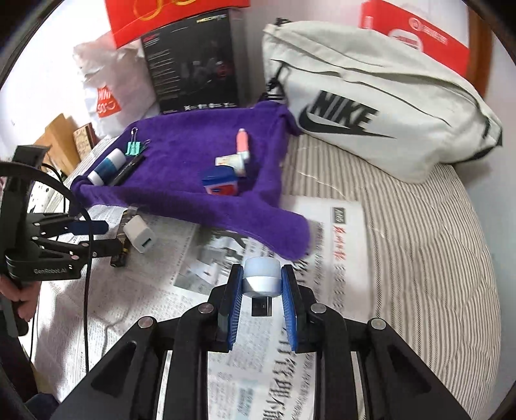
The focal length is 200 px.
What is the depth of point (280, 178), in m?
0.209
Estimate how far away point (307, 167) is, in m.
0.254
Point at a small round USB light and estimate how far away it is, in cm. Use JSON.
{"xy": [261, 278], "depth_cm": 10.6}
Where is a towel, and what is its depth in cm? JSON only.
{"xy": [193, 181], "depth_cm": 24.5}
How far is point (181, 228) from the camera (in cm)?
20.7
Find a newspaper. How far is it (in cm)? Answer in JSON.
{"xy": [181, 258], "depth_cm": 18.5}
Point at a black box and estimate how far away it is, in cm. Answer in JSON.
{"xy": [193, 61], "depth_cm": 28.8}
